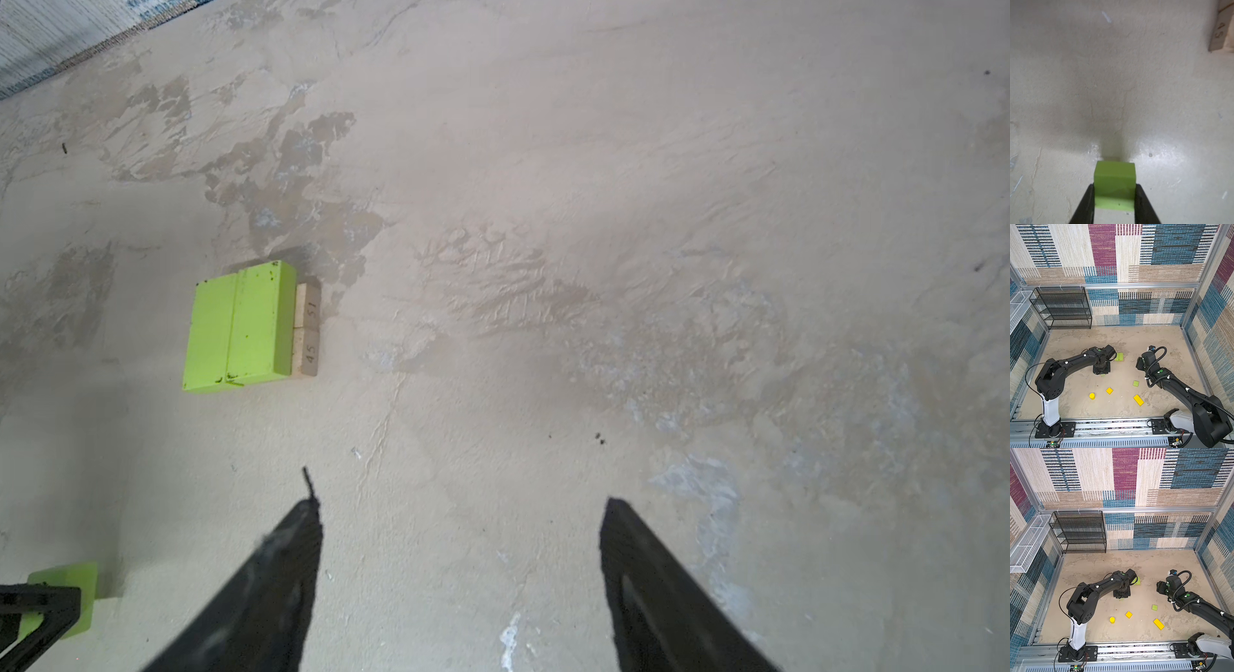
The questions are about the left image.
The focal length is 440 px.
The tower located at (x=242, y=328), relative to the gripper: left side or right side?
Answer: left
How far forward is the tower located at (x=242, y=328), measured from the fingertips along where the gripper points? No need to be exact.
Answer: about 14 cm
